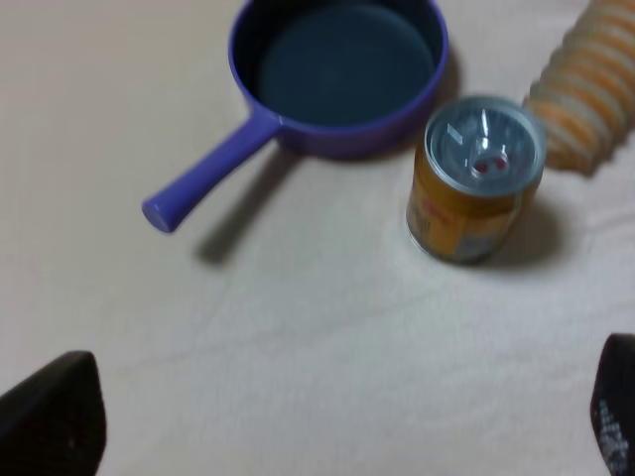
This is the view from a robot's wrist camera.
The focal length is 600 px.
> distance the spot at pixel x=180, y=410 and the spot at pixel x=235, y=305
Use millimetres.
67 mm
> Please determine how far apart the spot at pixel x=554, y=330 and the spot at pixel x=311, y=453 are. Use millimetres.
157 mm
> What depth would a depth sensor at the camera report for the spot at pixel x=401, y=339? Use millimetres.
356 mm
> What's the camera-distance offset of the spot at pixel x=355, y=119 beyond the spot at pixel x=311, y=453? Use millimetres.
79 mm
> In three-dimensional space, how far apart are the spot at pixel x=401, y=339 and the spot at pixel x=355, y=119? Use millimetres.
154 mm
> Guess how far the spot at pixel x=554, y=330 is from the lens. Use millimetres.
353 mm
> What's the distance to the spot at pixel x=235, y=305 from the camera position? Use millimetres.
369 mm
